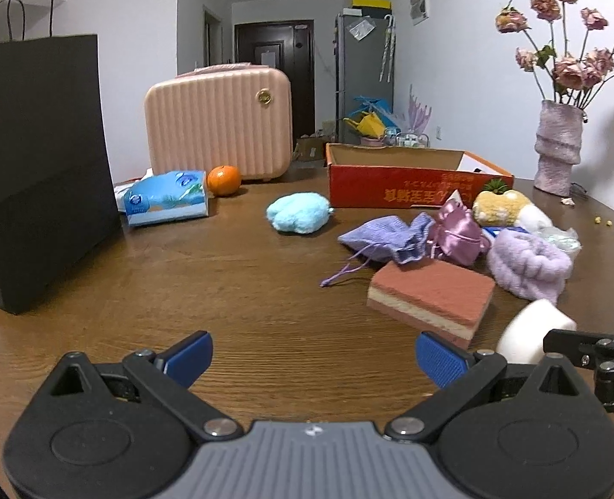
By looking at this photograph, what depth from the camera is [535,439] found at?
1.71 inches

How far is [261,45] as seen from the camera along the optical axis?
408.6 cm

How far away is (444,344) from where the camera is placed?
0.377ft

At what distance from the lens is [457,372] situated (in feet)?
0.33

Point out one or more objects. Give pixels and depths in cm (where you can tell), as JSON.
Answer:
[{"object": "cylinder", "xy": [531, 332], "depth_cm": 16.8}, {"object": "black paper bag", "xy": [35, 161]}, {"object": "sponge", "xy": [430, 298], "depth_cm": 24.0}, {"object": "tissue pack", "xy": [168, 198], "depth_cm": 45.6}, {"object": "pink case", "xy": [218, 122], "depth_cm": 58.6}]

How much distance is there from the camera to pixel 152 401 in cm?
7.0

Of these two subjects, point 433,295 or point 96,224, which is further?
point 96,224

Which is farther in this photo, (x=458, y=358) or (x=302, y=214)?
(x=302, y=214)

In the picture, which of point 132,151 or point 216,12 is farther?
point 216,12

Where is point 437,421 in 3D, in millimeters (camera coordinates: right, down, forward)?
(29, 38, 59)

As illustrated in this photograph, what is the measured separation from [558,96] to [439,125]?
1.44 metres

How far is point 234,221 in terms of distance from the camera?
47.1 cm

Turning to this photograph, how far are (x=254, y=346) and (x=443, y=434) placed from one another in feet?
0.68

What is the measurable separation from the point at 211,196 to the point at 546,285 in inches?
21.81

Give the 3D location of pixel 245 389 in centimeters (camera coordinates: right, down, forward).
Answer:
(-4.3, 9.7, 20.5)

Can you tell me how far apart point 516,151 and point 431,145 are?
100.1 cm

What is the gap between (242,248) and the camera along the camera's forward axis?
393mm

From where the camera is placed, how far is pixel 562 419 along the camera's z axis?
4.6 cm
